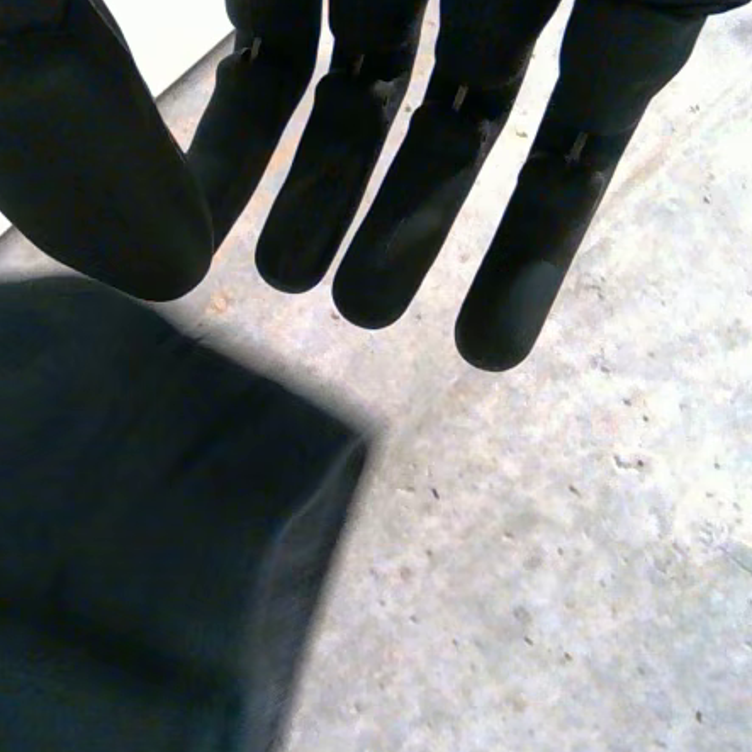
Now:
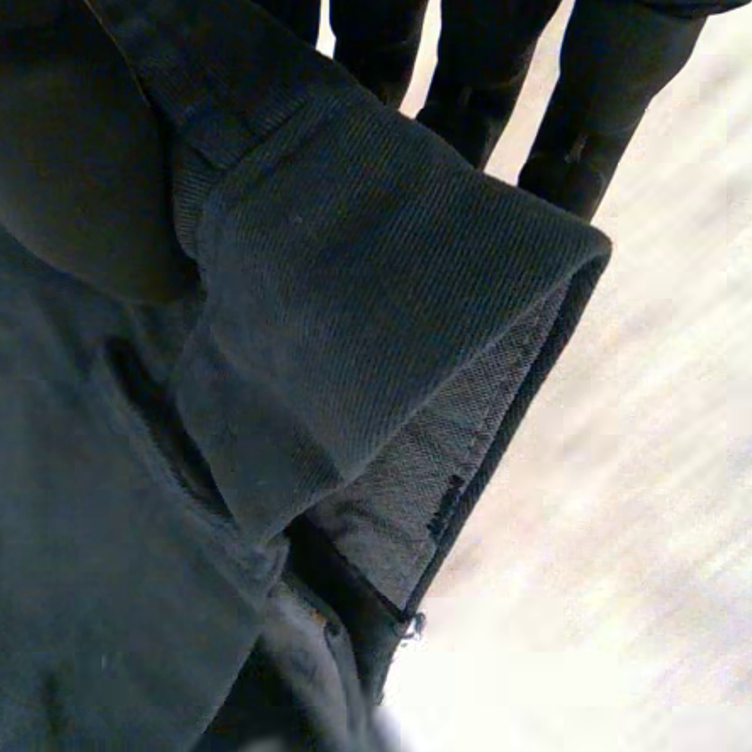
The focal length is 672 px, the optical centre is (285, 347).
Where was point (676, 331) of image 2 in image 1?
[444, 733]
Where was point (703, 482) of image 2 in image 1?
out of view
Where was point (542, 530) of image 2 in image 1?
out of view
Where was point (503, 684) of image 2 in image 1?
out of view
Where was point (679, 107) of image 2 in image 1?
[473, 544]
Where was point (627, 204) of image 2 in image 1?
[426, 612]
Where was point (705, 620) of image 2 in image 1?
out of view
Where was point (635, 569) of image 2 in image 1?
out of view
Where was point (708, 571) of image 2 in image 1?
out of view
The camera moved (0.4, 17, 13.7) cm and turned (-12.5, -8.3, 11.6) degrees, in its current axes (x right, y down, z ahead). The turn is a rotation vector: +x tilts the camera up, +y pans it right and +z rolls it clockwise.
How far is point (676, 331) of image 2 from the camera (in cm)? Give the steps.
Same point in image 1: (444, 733)
Lens distortion: small
Corrected for the turn = (444, 733) rotated by (12.5, 8.3, -11.6) degrees = (590, 526)
Parallax in y = 526 - 331 = 195 px
Pixels from centre = 526 - 347 = 179 px
Depth = (focal length × move down - pixels from centre × move ahead) / parallax = (672 × 17 - 179 × 13.7) / 195 = (11424 - 2452.3) / 195 = 8971.7 / 195 = 46.0 cm
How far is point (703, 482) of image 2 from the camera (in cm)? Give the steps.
Same point in image 1: out of view, so can't triangulate
Estimated depth ≈ 43.4 cm
